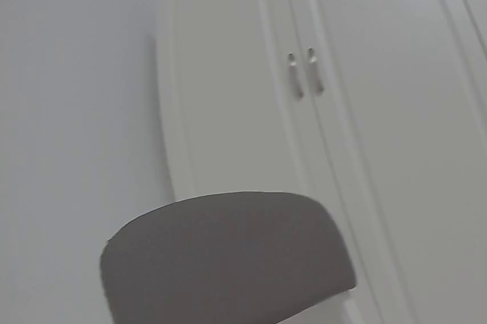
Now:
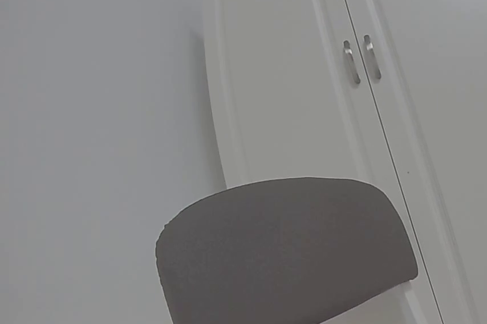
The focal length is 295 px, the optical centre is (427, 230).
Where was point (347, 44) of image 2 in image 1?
[292, 56]
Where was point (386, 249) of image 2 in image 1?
[322, 260]
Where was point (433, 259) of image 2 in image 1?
[374, 269]
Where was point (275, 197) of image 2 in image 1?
[210, 212]
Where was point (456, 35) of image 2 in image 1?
[399, 49]
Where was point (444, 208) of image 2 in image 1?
[384, 219]
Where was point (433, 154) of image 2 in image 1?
[373, 166]
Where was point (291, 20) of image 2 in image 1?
[240, 31]
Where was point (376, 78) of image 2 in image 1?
[319, 91]
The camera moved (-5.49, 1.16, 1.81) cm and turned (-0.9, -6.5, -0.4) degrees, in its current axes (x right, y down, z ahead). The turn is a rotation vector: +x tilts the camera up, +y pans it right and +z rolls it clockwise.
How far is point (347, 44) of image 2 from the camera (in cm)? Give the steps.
Same point in image 1: (292, 56)
Lens distortion: too large to triangulate
Estimated depth ≈ 57.3 cm
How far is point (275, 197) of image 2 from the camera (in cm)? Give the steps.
Same point in image 1: (210, 212)
Lens distortion: too large to triangulate
Estimated depth ≈ 36.3 cm
